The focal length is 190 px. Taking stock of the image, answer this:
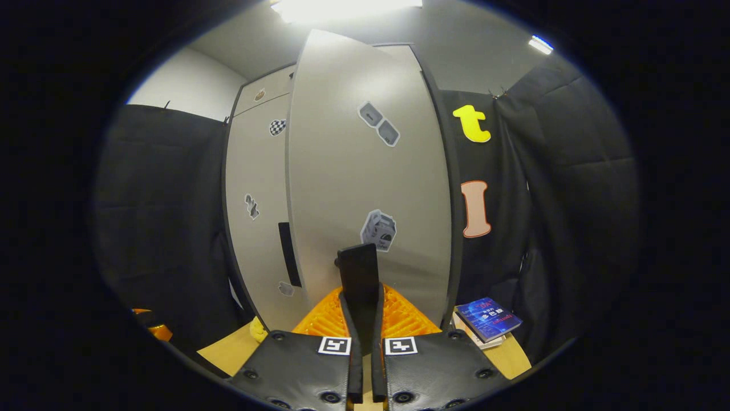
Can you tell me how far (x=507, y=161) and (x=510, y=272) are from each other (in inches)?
27.97

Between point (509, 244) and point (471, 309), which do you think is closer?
point (471, 309)

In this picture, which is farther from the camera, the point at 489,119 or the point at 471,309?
the point at 489,119

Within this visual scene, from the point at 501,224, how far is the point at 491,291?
0.461 metres

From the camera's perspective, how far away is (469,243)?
0.825 meters

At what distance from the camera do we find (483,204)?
80.5 cm

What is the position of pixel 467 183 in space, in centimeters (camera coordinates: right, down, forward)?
(50.7, -14.7, 80.9)

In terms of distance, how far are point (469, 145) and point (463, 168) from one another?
15.9cm

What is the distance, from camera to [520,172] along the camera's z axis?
0.719 meters

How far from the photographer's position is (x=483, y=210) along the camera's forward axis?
80.5 centimetres

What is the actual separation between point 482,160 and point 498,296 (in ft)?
2.938

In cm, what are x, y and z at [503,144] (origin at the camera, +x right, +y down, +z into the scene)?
(80.0, -42.8, 78.1)

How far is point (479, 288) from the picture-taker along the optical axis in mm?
823

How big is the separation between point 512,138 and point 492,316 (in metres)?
1.027

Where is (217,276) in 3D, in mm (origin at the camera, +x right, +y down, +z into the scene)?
(-811, 415, 682)

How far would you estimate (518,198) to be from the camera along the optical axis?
73.5 centimetres

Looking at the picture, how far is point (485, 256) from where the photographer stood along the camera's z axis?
0.817 m

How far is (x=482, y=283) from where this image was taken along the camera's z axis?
0.821 m

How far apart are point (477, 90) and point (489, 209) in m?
0.899

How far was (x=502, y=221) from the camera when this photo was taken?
2.614 feet

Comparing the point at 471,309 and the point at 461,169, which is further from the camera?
the point at 461,169
